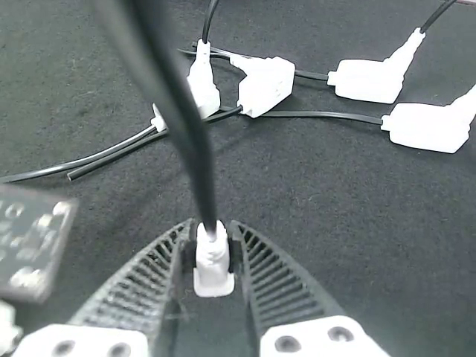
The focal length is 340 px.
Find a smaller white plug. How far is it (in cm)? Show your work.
Pixel: (211, 266)
Opposite edges: (195, 258), (229, 258)
Size in the image = 229 - 195 = 34 px
Real size: about 1.2 cm
Distance from the camera = focal length * real size / size in the image = 340 * 1.2 / 34 = 12.0 cm
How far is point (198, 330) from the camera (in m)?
0.196
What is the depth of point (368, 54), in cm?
30.2
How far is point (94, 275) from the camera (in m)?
0.215
